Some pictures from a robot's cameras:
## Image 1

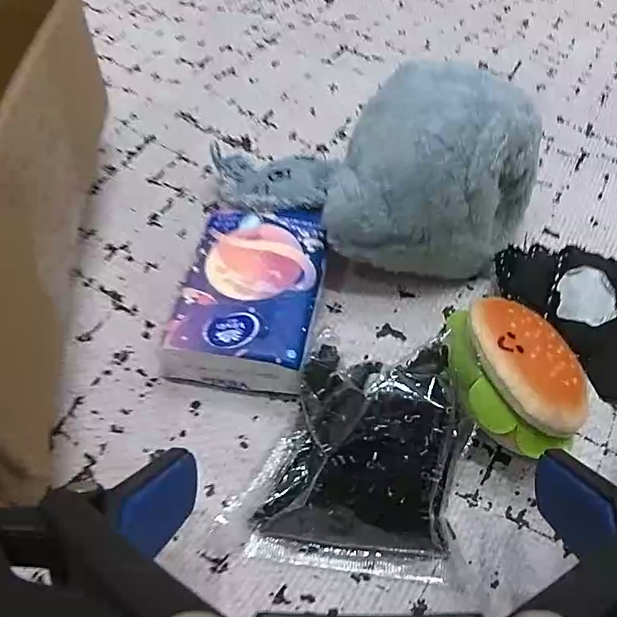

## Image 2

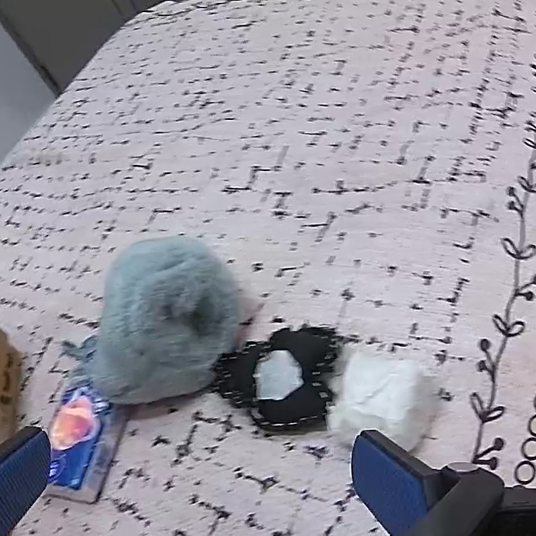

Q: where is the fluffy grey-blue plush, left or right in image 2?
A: Left.
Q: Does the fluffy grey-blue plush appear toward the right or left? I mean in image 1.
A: Right.
